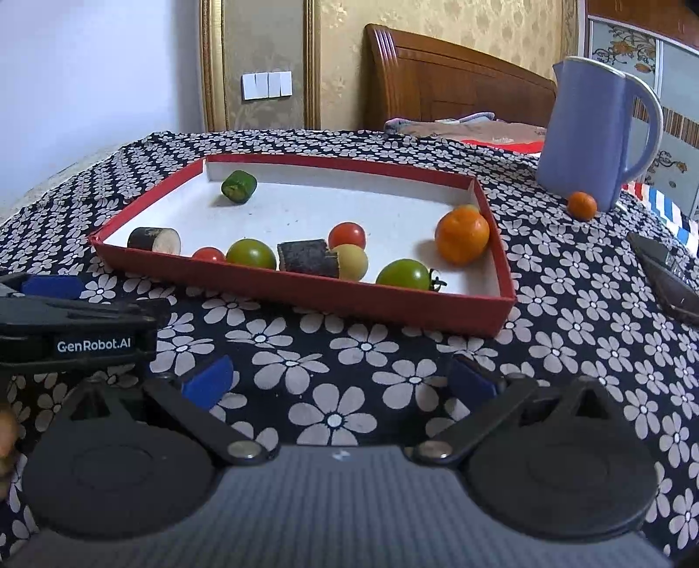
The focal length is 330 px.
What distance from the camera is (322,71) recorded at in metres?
1.040

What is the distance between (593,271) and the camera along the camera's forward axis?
0.799 ft

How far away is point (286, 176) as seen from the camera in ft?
1.157

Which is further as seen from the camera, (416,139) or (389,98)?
(389,98)

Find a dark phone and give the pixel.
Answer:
(669, 280)

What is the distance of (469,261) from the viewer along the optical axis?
0.765 ft

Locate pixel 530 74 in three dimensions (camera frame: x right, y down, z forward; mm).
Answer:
(1247, -1334, 1557)

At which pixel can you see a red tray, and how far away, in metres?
(306, 293), 0.191 metres

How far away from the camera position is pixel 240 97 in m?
0.916

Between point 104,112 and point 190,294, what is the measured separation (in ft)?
3.262

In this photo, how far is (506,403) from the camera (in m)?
0.070

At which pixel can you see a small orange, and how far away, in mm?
[581,206], 332 mm

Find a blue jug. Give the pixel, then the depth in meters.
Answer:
[599,131], 0.328 meters

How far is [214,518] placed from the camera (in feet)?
0.122

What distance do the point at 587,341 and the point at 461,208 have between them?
141mm

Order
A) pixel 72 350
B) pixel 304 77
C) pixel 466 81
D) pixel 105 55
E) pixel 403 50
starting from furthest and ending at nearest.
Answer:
pixel 466 81, pixel 403 50, pixel 304 77, pixel 105 55, pixel 72 350

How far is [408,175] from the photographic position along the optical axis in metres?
0.323

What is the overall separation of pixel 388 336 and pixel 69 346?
16.4cm

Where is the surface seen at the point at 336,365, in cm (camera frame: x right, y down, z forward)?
(-0.2, 4.6, 16.7)

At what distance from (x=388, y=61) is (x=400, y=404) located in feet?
4.220

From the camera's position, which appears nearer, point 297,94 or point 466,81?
point 297,94
